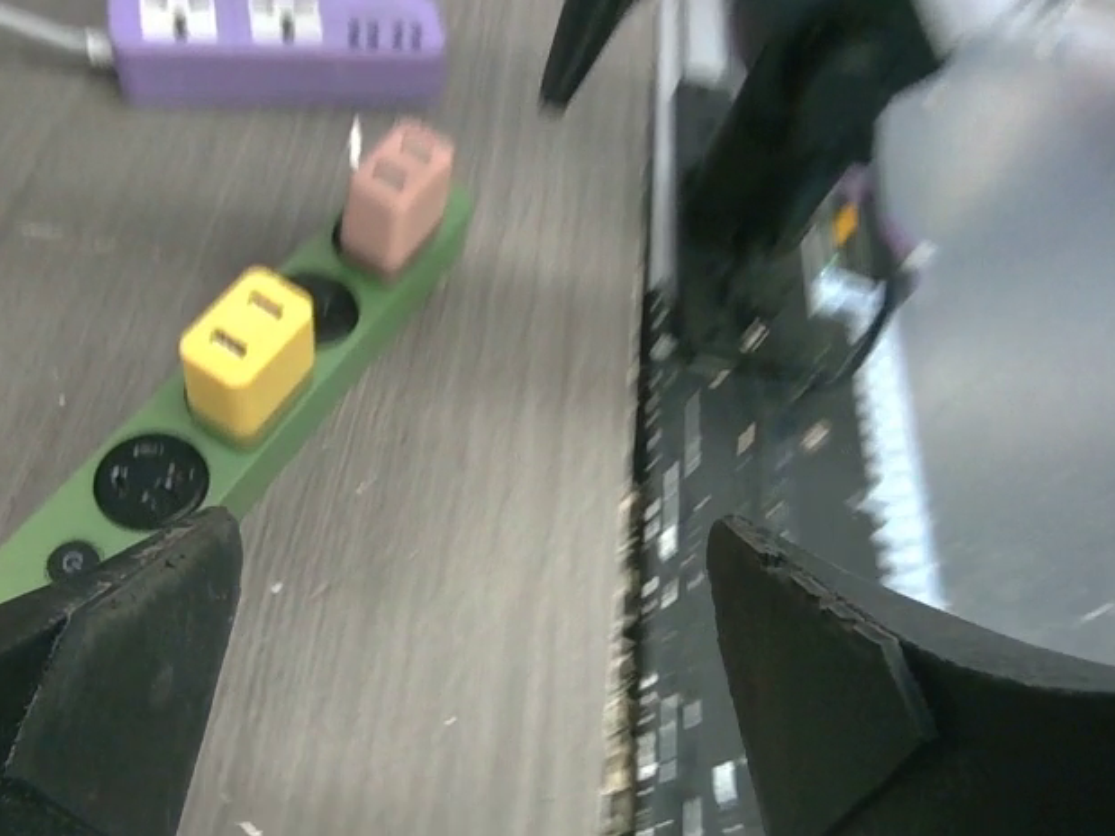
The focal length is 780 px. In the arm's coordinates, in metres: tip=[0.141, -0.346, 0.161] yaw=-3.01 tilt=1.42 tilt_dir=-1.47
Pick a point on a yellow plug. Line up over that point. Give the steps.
Yellow plug: pixel (249, 341)
Where the gripper would land: (413, 699)
Offset right in the image ≈ -0.060 m
Offset up in the image ≈ 0.086 m
Image right, in the arm's axes = (cos(yaw), sin(yaw)) = (cos(-3.01), sin(-3.01)) = (-0.991, -0.131)
Image up, in the arm's axes = (-sin(yaw), cos(yaw)) = (0.131, -0.991)
Move = offset right × image right + offset up × image up = -0.060 × (-0.991, -0.131) + 0.086 × (0.131, -0.991) = (0.071, -0.077) m
New position = tip + move = (0.141, -0.346) + (0.071, -0.077) = (0.212, -0.423) m
Length of the move = √(0.071² + (-0.077)²) = 0.105 m
Already lined up (within 0.02 m)? 0.105 ≥ 0.02, so no
